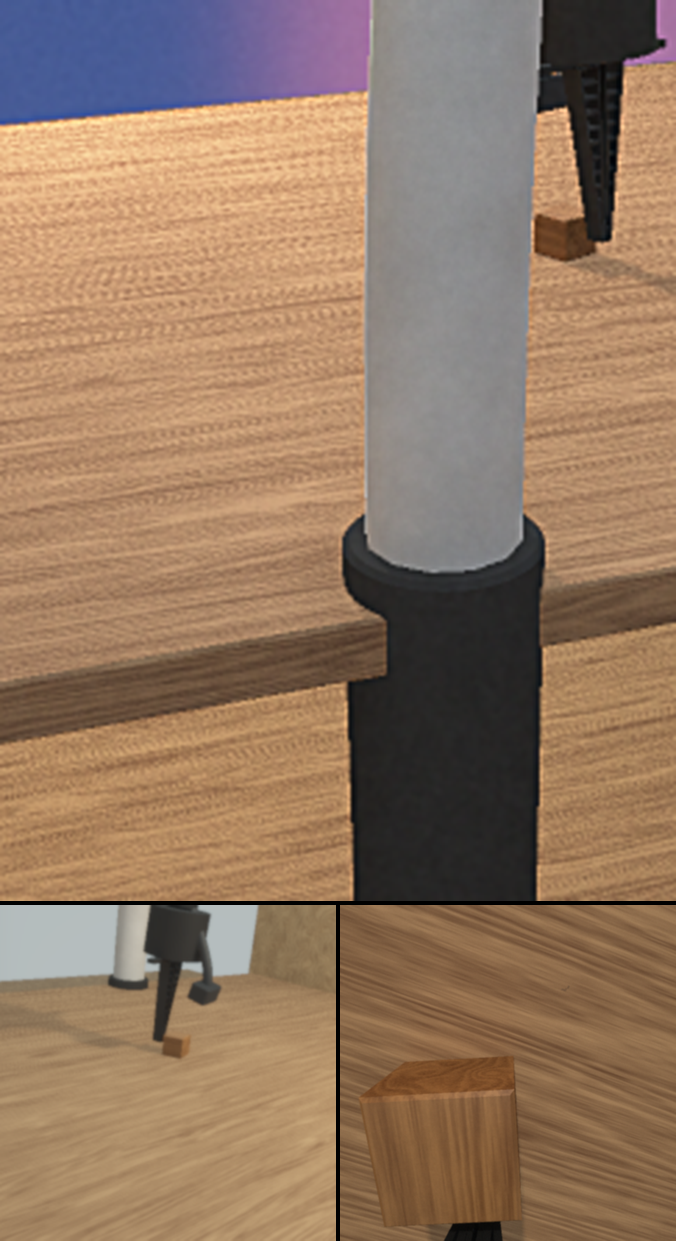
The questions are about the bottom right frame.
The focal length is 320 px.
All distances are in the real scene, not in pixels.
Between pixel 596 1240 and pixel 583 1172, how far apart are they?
2.6 cm

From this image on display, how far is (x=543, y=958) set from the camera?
0.270 ft

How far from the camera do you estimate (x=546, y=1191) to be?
0.333ft

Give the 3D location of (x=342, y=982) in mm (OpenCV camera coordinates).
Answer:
(-43, -24, 85)

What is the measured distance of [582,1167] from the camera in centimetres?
9.9

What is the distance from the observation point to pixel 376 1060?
90 millimetres

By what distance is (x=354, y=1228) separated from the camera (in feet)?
0.35

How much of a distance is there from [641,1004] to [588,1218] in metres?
0.07

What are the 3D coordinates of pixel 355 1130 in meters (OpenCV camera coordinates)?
(-0.045, 0.017, 0.096)

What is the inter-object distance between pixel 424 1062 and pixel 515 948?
0.125 feet

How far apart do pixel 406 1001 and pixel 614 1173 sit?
3.10 inches

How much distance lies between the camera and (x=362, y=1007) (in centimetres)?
8.6

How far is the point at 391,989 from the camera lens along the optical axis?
8.5 centimetres

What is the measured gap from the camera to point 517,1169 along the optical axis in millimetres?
66

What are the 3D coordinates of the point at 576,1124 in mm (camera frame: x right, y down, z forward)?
(20, 15, 95)

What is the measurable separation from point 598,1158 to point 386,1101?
0.216 feet

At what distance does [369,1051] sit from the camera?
0.09 m
